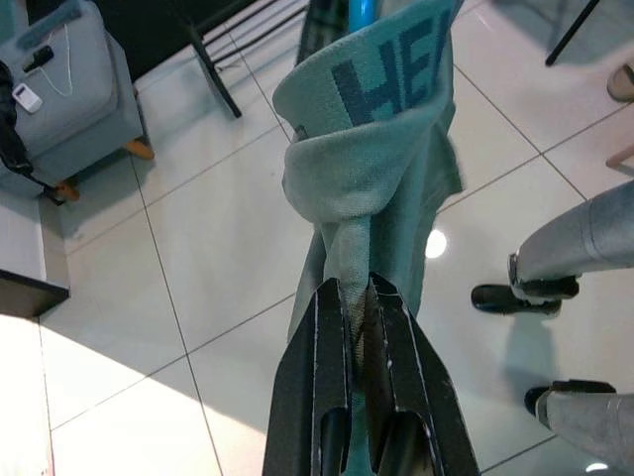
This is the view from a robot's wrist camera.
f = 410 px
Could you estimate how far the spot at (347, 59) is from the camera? 0.089 m
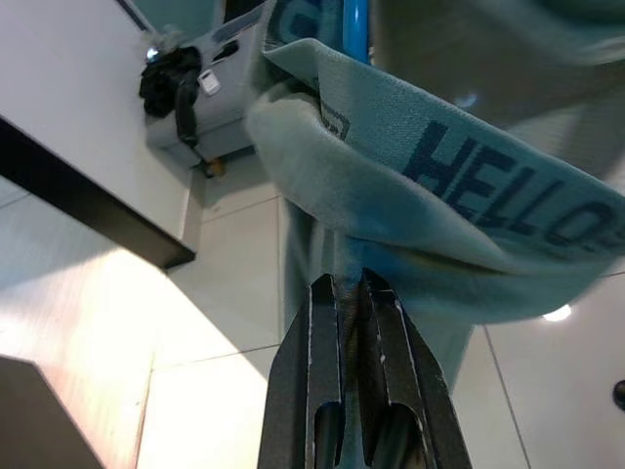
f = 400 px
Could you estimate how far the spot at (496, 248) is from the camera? 0.106 m
